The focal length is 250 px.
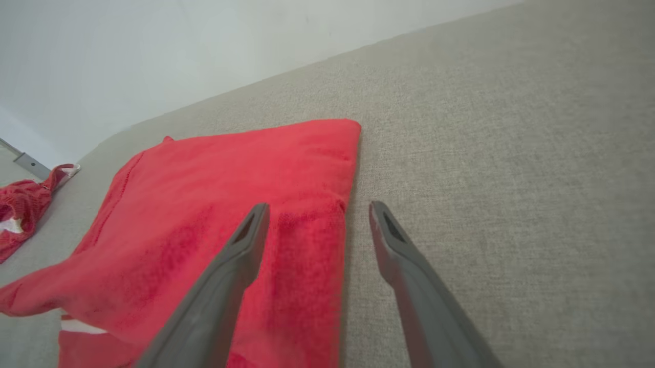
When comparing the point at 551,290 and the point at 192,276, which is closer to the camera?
the point at 551,290

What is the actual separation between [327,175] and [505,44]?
0.197 m

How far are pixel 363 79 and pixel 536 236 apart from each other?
7.93 inches

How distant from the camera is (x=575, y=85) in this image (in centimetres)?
14.8

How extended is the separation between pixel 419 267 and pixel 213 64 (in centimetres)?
63.5

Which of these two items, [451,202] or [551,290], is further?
[451,202]

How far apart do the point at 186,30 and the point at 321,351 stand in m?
0.643

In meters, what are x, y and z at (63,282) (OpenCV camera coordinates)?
(-0.159, 0.048, 0.143)

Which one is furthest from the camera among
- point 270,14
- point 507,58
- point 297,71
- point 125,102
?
point 125,102

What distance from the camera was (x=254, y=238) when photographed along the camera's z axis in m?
0.088

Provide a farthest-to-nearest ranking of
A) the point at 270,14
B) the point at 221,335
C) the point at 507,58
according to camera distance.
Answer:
the point at 270,14 → the point at 507,58 → the point at 221,335

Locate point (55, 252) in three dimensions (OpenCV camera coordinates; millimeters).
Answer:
(-302, 55, 264)

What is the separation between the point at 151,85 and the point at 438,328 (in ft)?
2.600

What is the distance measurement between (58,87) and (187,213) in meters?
0.932

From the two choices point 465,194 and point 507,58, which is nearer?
point 465,194

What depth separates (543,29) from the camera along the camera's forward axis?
198 millimetres

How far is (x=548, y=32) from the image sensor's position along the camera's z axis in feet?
0.630

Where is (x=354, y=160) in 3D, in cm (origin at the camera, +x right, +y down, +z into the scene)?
(1.7, -2.7, 16.1)

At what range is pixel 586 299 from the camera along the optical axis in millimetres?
89

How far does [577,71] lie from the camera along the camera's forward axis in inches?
6.08

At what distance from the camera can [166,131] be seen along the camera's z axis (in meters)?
0.358

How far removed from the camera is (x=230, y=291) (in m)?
0.070

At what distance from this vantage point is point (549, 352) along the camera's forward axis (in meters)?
0.085
